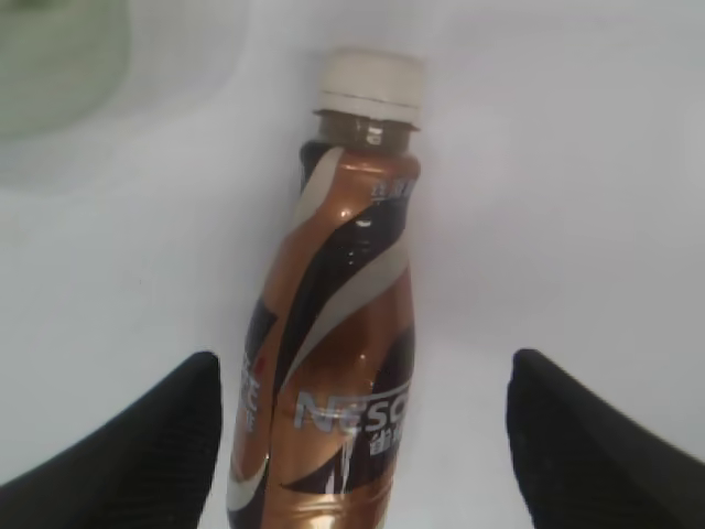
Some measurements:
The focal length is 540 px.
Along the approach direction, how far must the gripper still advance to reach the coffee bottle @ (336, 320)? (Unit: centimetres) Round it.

4 centimetres

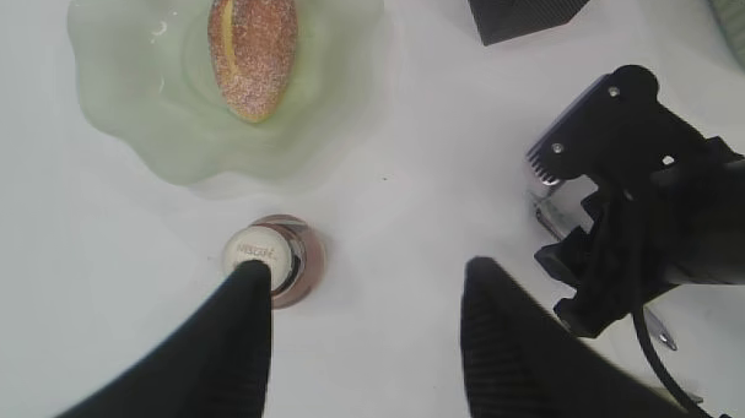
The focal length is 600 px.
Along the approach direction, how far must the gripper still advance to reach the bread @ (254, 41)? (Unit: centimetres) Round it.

31 centimetres

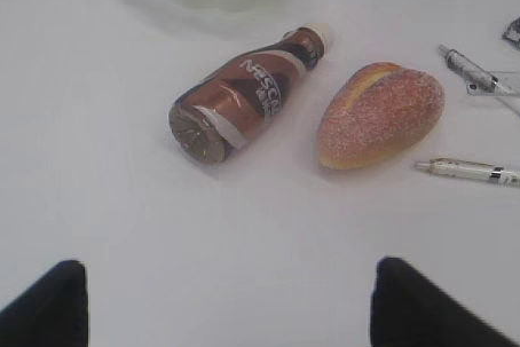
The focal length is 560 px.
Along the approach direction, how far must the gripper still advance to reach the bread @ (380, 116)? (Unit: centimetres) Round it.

28 centimetres

